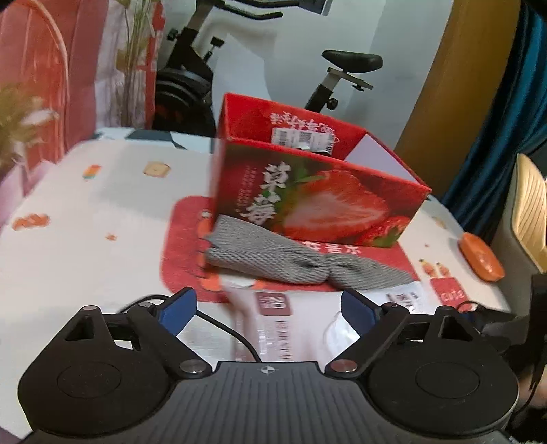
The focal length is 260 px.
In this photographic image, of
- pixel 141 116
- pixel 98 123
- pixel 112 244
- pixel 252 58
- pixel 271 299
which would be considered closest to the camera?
pixel 271 299

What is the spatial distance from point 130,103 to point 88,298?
0.613 meters

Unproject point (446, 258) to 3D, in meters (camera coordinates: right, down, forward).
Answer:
(0.373, 0.059, 0.440)

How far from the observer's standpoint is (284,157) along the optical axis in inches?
10.45

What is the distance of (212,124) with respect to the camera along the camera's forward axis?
87.4cm

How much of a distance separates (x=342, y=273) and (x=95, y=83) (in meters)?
0.585

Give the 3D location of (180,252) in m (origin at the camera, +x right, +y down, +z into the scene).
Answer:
(-0.102, 0.026, 0.285)

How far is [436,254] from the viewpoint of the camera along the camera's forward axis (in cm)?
43.9

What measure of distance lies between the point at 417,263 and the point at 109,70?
2.489 ft

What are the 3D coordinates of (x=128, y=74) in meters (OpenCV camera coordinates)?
(-0.371, -0.414, 0.511)

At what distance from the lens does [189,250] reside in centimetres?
29.3

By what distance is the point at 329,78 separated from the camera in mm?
873

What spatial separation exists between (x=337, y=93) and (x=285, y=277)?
1226 mm

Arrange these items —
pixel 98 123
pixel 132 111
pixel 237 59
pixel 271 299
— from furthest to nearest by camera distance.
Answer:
1. pixel 237 59
2. pixel 132 111
3. pixel 98 123
4. pixel 271 299

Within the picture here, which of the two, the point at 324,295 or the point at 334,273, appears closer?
the point at 324,295

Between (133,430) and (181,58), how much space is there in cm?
104.4

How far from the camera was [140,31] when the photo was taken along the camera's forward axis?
457 millimetres

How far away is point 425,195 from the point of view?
0.334 metres

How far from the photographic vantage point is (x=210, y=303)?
0.817 feet

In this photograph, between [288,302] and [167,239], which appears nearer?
[288,302]

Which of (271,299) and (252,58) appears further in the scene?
(252,58)

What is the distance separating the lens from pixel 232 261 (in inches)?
10.44

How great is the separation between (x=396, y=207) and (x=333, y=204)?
105 millimetres
